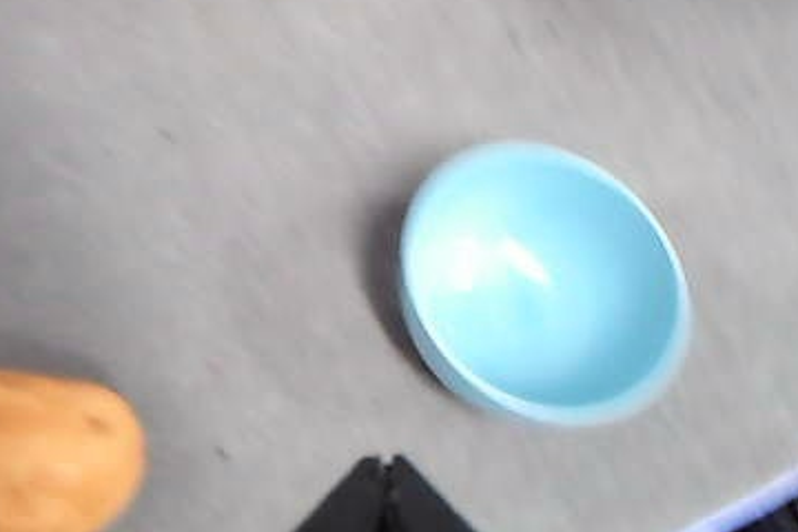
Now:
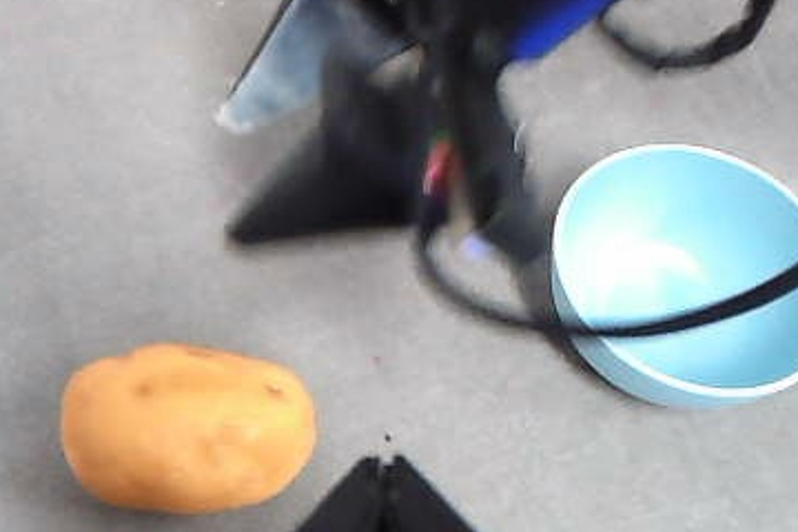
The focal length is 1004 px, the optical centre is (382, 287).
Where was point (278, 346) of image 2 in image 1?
[100, 354]
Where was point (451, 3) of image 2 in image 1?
moved
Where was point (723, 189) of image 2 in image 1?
[573, 192]
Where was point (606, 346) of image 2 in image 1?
[450, 354]
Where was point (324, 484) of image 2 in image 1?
[152, 509]
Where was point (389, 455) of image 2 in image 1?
[223, 474]
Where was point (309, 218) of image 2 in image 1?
moved
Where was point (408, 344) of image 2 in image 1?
[246, 350]
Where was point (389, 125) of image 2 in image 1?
moved
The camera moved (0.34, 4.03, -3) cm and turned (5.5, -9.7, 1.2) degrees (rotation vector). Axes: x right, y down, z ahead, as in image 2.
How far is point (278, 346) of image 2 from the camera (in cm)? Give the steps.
In image 1: (100, 354)
Lens distortion: small
Without the rotation = (100, 354) rotated by (-5.5, 9.7, -1.2) degrees = (277, 452)
Disparity in y = 452 - 346 = 106 px
Pixels from centre = 452 - 287 = 165 px
Depth = (focal length × move down - pixels from centre × move ahead) / disparity = (1004 × 4.03 - 165 × (-3)) / 106 = (4046.12 - (-495)) / 106 = 4541.12 / 106 = 42.8 cm
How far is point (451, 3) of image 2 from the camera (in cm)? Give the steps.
In image 1: it moved, so can't triangulate
Depth by eye ≈ 26.3 cm
